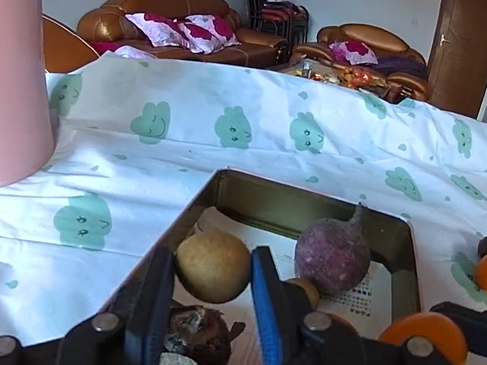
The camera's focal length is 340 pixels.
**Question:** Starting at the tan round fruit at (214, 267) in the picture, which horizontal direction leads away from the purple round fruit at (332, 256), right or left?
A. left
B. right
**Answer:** A.

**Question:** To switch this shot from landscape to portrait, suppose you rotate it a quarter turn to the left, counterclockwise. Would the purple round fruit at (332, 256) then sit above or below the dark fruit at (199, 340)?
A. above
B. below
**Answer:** A.

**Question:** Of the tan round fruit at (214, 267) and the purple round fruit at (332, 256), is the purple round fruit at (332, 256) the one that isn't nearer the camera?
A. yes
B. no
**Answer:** A.

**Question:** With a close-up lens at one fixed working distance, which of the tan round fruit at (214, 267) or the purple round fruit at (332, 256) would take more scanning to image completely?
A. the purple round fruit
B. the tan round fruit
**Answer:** A.

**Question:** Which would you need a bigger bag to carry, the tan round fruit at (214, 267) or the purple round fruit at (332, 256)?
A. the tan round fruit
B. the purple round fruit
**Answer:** B.

